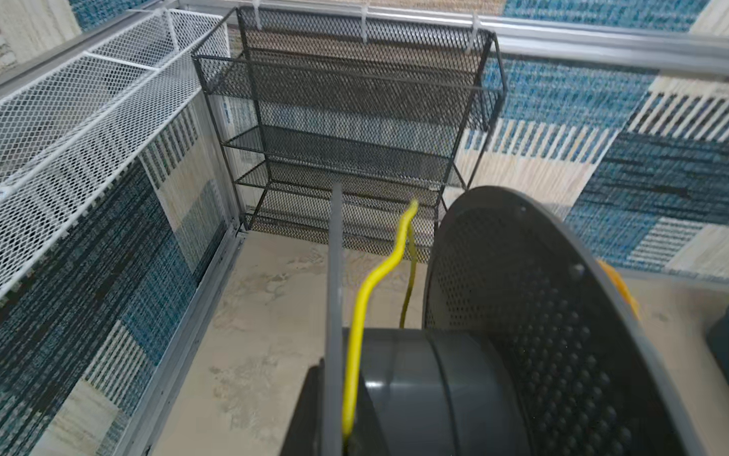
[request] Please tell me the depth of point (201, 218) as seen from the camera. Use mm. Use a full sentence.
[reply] The camera sees point (201, 218) at a depth of 610 mm.
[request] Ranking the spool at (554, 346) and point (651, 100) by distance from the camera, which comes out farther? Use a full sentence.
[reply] Of the spool at (554, 346) and point (651, 100), the one sitting further away is point (651, 100).
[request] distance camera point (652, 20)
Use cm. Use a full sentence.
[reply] Point (652, 20) is at a depth of 41.1 cm.
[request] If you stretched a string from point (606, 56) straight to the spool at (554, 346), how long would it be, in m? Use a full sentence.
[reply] Taking depth into account, point (606, 56) and the spool at (554, 346) are 0.428 m apart.
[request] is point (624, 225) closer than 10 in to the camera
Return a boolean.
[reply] false
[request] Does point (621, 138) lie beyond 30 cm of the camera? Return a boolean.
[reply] true
